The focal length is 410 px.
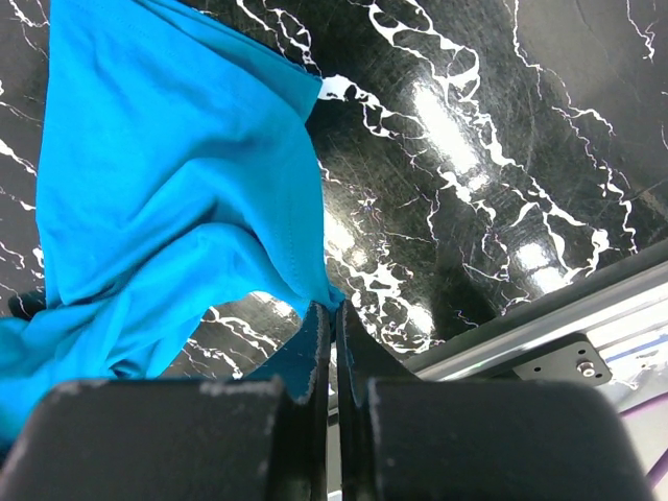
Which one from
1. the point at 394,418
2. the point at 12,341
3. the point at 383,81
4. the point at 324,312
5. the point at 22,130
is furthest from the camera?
the point at 12,341

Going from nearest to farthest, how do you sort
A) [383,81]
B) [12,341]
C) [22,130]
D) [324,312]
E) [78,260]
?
[324,312] < [383,81] < [22,130] < [78,260] < [12,341]

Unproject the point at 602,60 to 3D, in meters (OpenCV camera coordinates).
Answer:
(0.150, -0.110, 0.229)

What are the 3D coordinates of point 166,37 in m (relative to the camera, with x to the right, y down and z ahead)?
(-0.100, -0.126, 0.235)

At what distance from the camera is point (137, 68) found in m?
0.245

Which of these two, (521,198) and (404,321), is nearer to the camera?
(521,198)

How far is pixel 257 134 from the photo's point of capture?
10.05 inches

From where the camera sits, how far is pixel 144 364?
374mm

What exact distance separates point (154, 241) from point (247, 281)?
0.083m

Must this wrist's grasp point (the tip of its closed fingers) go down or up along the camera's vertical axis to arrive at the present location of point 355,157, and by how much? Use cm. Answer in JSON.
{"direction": "up", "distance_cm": 8.5}

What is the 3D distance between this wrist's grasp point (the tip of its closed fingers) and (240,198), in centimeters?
13.1

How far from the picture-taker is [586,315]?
1.121ft

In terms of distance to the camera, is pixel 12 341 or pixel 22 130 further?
pixel 12 341

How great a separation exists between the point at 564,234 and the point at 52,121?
364 millimetres

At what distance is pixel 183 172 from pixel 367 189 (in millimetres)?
125

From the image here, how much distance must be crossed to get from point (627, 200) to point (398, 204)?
0.157m

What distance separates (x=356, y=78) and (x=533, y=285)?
8.34 inches

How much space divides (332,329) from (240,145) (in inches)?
7.11

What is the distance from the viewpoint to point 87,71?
0.814 ft

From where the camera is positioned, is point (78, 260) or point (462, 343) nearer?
point (78, 260)

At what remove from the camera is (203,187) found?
27.2 centimetres

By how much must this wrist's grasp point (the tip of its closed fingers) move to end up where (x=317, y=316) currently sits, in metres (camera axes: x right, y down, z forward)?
(-0.004, -0.001, -0.027)

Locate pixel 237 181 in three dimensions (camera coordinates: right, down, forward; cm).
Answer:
(-6.3, -4.6, 25.4)

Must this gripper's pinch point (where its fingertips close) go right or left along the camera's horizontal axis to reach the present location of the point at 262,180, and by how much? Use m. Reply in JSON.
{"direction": "left", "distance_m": 0.044}

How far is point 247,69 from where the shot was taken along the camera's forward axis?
24.1cm

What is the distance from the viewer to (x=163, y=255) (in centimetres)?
30.6

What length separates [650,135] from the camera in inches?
9.87
